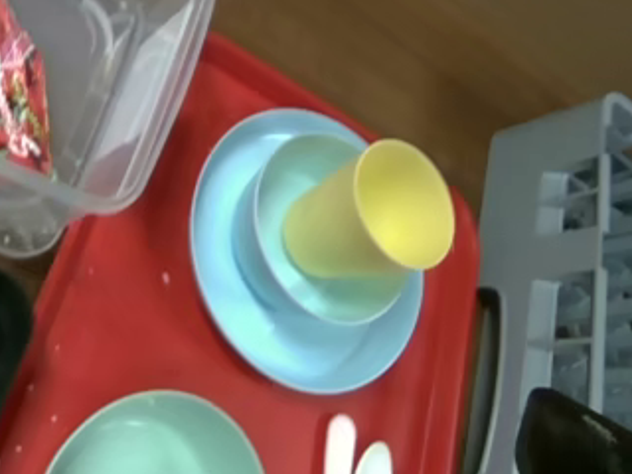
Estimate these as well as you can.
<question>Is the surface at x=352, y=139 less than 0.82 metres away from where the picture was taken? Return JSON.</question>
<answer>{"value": true}</answer>
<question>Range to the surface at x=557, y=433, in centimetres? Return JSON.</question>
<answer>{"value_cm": 9.3}</answer>
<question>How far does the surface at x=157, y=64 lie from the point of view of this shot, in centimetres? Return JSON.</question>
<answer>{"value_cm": 32.2}</answer>
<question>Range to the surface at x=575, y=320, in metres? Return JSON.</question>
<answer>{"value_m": 0.469}</answer>
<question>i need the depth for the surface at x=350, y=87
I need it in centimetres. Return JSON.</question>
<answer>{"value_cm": 51.4}</answer>
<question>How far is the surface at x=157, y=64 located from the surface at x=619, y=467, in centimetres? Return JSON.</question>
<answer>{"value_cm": 29.2}</answer>
